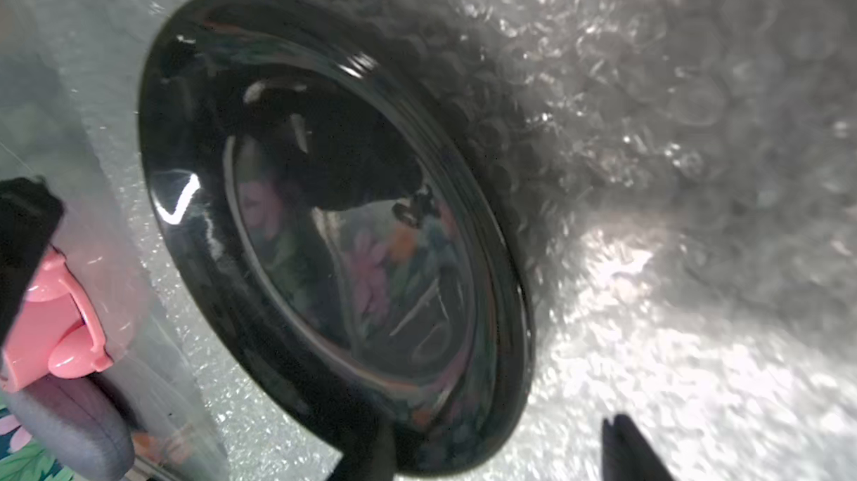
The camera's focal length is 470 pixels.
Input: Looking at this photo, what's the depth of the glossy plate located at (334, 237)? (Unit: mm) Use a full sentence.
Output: The camera's distance to the glossy plate located at (334, 237) comes out to 139 mm.
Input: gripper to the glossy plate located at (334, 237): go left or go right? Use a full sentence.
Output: To center on the glossy plate located at (334, 237), the arm must translate left.
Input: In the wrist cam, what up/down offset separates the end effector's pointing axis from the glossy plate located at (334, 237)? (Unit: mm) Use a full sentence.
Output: The gripper's vertical error to the glossy plate located at (334, 237), expressed in its own frame, is 11 mm up.
